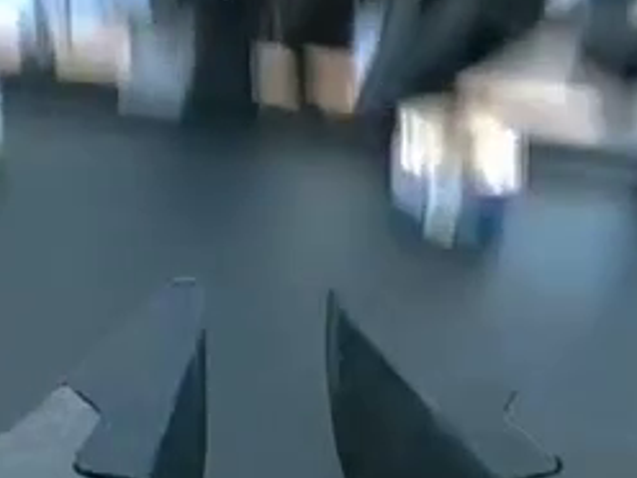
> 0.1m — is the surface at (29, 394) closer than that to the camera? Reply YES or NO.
NO
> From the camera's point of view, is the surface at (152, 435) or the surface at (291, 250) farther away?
The surface at (291, 250)
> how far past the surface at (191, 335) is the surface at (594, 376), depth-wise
0.360m
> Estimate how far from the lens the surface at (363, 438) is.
0.090m
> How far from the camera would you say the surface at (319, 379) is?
0.398m
